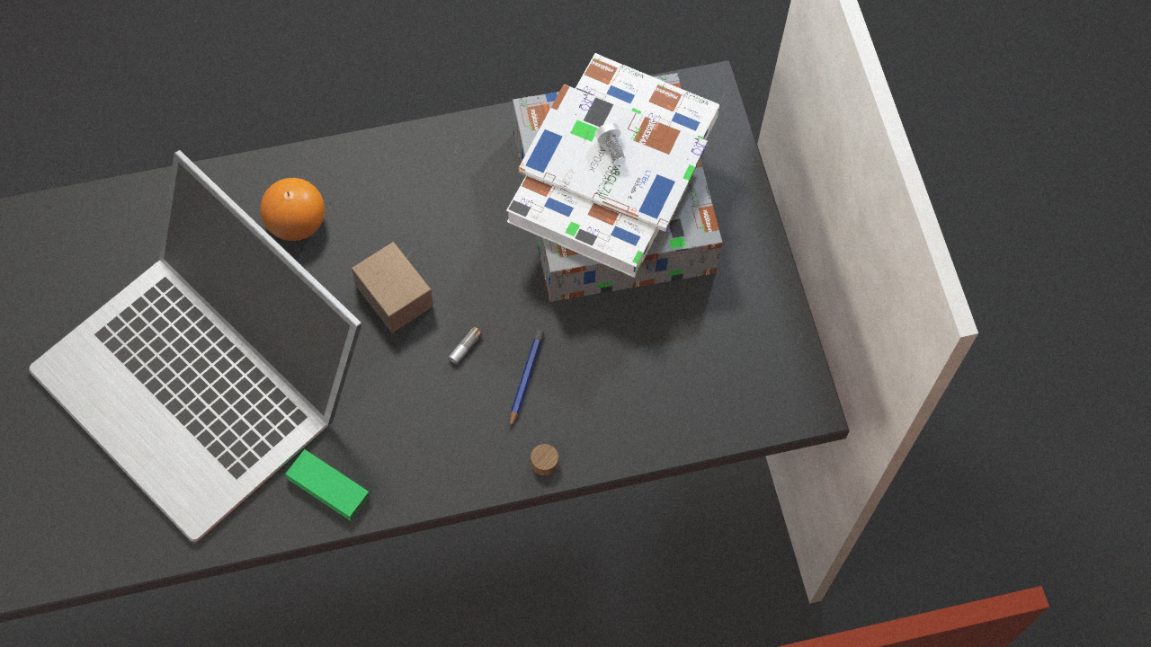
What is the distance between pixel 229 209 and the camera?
1921 mm

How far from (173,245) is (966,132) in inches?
65.95

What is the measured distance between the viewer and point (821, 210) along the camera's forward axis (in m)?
2.222

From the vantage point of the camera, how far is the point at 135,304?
2.056 meters

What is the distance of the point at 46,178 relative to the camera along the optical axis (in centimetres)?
307.4

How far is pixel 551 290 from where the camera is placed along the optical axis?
80.87 inches

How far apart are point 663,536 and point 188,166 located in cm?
119.0

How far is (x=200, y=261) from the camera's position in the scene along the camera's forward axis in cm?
201.7

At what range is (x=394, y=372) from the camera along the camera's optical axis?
6.693 feet

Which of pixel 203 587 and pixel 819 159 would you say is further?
pixel 203 587

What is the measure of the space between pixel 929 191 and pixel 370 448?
58.07 inches

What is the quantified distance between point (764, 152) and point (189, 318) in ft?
2.910

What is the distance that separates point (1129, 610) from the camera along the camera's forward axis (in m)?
2.781

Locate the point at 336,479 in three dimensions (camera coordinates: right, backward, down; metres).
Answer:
(-0.279, -1.962, 0.182)

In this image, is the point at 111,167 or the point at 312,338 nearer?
the point at 312,338

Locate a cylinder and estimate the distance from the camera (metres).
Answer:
[544, 459], 1.976 metres

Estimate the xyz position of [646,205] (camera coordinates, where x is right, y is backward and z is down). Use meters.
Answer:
(0.085, -2.002, -0.141)

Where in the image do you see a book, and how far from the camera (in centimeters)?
(593, 166), 202.3 centimeters

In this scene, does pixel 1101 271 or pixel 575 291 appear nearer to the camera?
pixel 575 291
